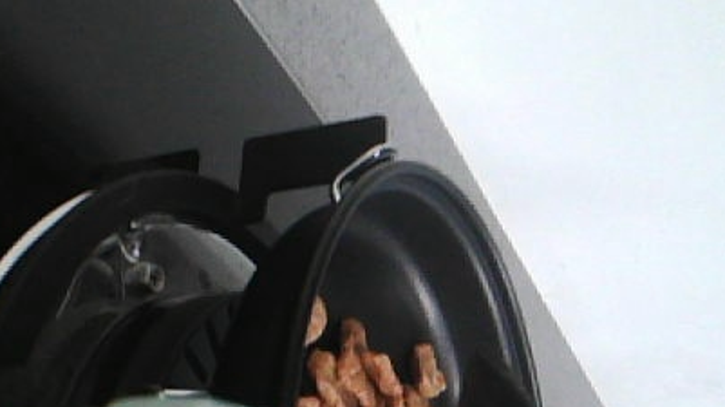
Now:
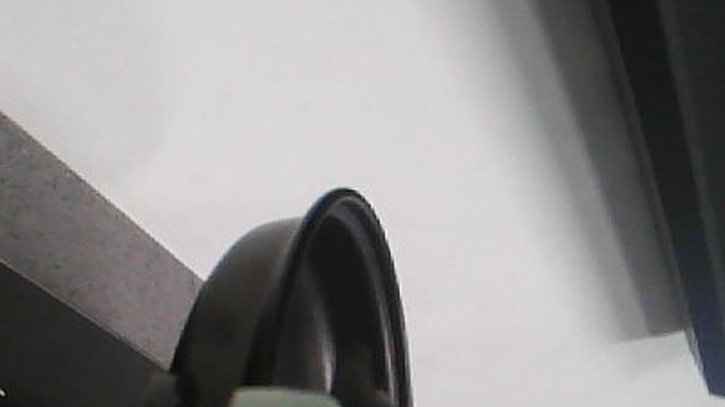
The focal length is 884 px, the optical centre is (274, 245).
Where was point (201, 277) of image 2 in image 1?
[511, 241]
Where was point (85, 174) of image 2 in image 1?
[444, 110]
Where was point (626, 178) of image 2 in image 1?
out of view
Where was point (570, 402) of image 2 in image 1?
out of view
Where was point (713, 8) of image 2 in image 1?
out of view
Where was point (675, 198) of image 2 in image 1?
out of view
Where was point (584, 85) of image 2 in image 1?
out of view
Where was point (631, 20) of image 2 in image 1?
out of view
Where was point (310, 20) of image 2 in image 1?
out of view
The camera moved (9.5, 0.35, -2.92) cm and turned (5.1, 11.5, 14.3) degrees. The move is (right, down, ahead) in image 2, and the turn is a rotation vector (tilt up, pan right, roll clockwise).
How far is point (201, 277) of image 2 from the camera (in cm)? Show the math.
In image 1: (511, 241)
Lens distortion: small
With the camera's turn undone = (511, 241) rotated by (-5.1, -11.5, -14.3) degrees = (332, 283)
Shift in x = 332 - 201 = 131 px
Pixels from centre = 332 - 274 = 58 px
Depth = (focal length * move right - pixels from centre * move ahead) / shift = (884 * 9.5 - 58 * (-2.92)) / 131 = (8398 - (-169.36)) / 131 = 8567.36 / 131 = 65.4 cm
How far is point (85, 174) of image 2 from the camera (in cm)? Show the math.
In image 1: (444, 110)
Lens distortion: small
With the camera's turn undone = (444, 110) rotated by (-5.1, -11.5, -14.3) degrees = (238, 176)
Shift in x = 238 - 85 = 153 px
Pixels from centre = 238 - 274 = -36 px
Depth = (focal length * move right - pixels from centre * move ahead) / shift = (884 * 9.5 - (-36) * (-2.92)) / 153 = (8398 - 105.12) / 153 = 8292.88 / 153 = 54.2 cm
